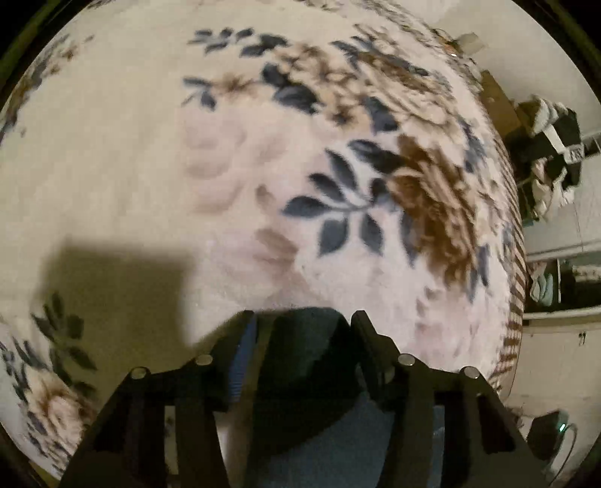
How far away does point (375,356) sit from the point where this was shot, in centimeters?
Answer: Point (375,356) has a depth from the camera of 7.8 centimeters.
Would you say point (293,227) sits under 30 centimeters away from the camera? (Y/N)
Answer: Y
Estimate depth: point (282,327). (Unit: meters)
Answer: The range from the camera to point (282,327) is 0.125 meters.
